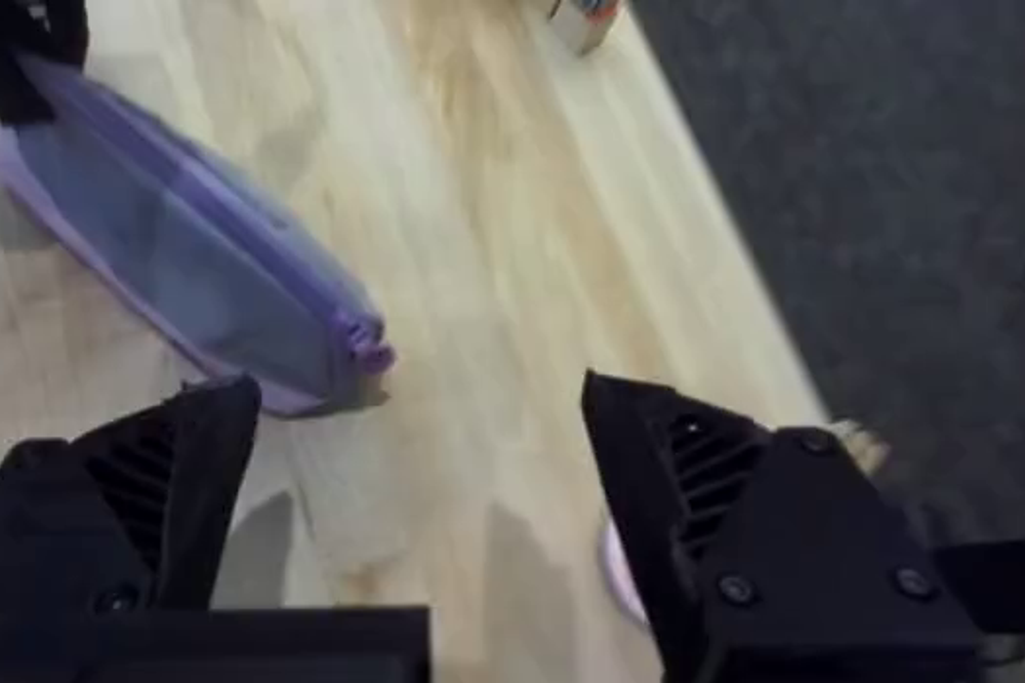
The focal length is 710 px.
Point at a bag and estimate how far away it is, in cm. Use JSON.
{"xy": [211, 262], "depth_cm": 29.6}
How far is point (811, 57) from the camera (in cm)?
182.9
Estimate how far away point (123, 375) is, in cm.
35.4
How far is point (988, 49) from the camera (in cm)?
202.5
